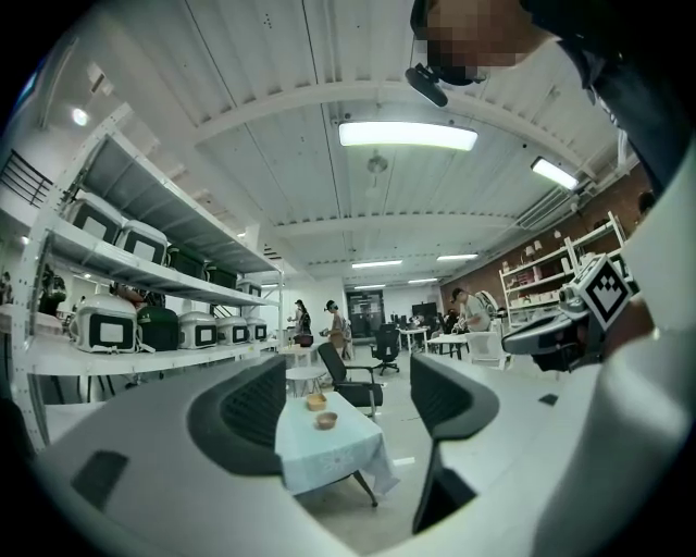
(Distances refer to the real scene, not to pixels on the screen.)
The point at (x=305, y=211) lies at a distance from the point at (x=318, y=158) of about 1.00 meters.
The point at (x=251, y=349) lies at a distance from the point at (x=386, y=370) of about 3.09 meters.
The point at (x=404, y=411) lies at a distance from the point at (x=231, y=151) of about 3.57 meters.
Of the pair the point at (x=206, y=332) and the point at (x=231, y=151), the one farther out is the point at (x=231, y=151).
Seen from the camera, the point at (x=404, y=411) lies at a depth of 1.64 meters.
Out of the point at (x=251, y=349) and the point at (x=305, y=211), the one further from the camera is the point at (x=305, y=211).
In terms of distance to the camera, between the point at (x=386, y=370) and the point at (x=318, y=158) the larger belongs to the point at (x=386, y=370).
